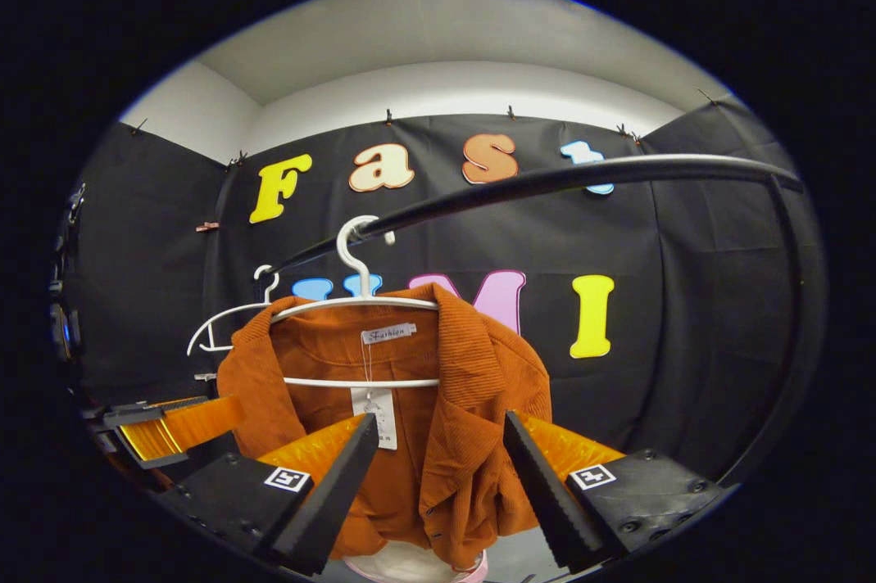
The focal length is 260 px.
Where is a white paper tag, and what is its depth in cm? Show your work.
Position in the image: (401, 330)
Edges: (361, 338), (415, 328)
Apparent span = √((415 − 361)² + (338 − 328)²) = 55 px
Actual span ≈ 5.9 cm
Depth = focal length × actual span ÷ apparent span = 260 × 5.9 ÷ 55 = 27.9 cm
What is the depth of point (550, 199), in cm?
76.5
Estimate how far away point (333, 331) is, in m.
0.263
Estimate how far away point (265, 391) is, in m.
0.208
